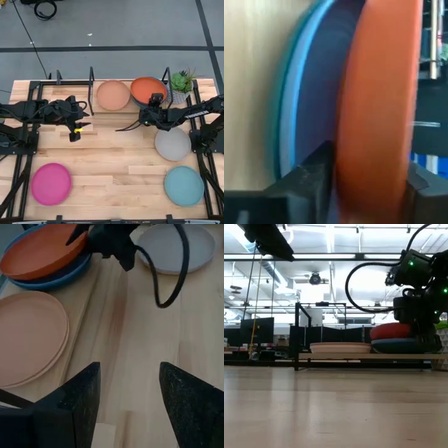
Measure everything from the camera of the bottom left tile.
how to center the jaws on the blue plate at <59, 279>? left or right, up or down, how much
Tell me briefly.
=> About 11.9 centimeters left and 2.9 centimeters up.
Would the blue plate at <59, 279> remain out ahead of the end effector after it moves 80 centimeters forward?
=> No
